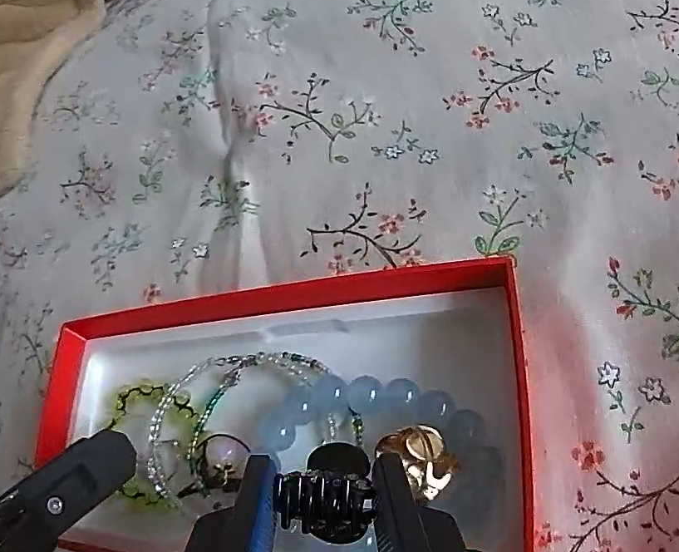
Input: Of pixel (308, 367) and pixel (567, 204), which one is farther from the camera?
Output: pixel (567, 204)
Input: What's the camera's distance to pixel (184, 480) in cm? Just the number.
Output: 16.2
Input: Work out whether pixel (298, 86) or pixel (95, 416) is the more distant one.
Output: pixel (298, 86)
